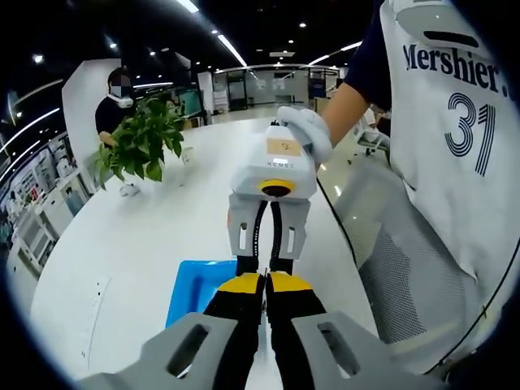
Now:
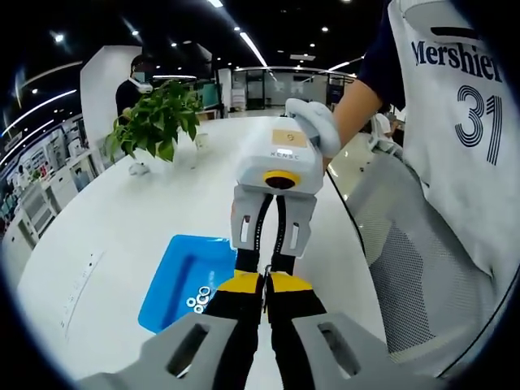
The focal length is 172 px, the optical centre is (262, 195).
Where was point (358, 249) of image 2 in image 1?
[347, 252]
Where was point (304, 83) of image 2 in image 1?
[285, 79]
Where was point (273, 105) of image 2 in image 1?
[256, 104]
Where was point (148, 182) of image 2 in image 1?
[140, 203]
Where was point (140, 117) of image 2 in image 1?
[125, 140]
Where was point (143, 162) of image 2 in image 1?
[133, 183]
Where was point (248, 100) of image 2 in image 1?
[230, 101]
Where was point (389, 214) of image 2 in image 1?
[376, 217]
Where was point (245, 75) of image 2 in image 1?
[226, 76]
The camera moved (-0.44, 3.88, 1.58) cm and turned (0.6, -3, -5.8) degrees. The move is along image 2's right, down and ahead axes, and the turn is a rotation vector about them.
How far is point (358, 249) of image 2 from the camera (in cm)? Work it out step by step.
In image 1: (347, 252)
Lens distortion: too large to triangulate
Depth ≈ 28.4 cm
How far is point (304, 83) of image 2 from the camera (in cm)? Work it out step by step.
In image 1: (285, 79)
Lens distortion: too large to triangulate
Depth ≈ 507.9 cm
